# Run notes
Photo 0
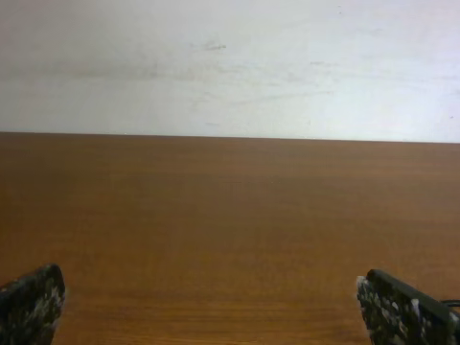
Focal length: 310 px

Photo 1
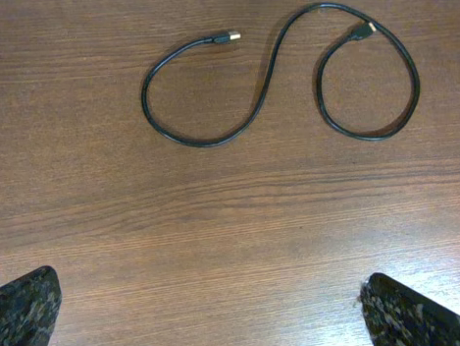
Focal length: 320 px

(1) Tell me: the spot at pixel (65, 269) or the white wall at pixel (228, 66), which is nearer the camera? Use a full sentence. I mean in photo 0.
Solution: Weighing the spot at pixel (65, 269) against the white wall at pixel (228, 66) for camera distance, the nearer is the spot at pixel (65, 269).
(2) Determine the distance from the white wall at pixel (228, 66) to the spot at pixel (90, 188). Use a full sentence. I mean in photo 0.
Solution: Measured in 3D, the distance from the white wall at pixel (228, 66) to the spot at pixel (90, 188) is 31.6 centimetres.
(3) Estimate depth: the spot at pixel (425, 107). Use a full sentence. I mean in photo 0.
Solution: The depth of the spot at pixel (425, 107) is 59.0 centimetres.
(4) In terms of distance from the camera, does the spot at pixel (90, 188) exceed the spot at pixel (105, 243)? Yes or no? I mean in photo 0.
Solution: yes
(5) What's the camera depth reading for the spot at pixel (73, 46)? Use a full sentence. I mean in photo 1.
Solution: The spot at pixel (73, 46) lies at roughly 34.1 centimetres from the camera.
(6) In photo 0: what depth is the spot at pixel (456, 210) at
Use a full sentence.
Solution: The spot at pixel (456, 210) lies at roughly 42.8 centimetres from the camera.
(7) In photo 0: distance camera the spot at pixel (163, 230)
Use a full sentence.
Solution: In camera coordinates, the spot at pixel (163, 230) has a depth of 37.8 centimetres.
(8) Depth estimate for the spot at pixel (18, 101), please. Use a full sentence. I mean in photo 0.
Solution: The distance from the camera to the spot at pixel (18, 101) comes out to 60.4 centimetres.
